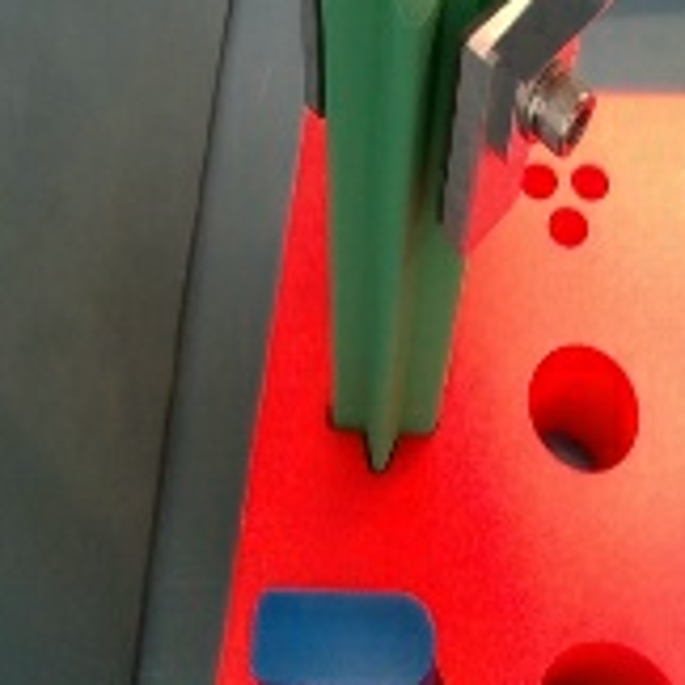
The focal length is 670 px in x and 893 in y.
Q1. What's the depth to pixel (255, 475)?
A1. 220 mm

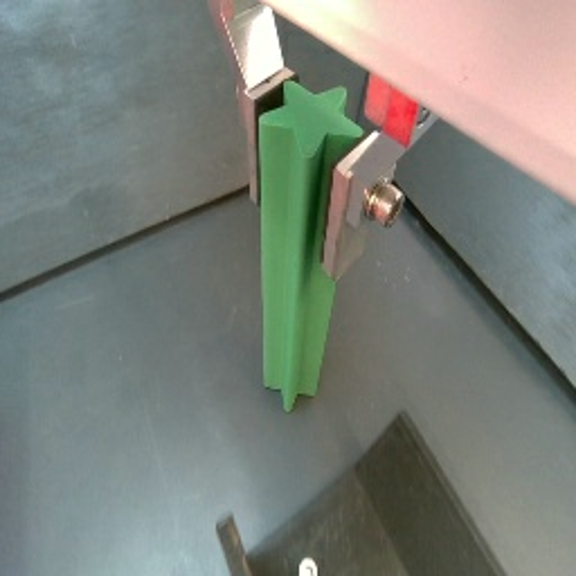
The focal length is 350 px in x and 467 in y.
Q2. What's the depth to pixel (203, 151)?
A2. 307 mm

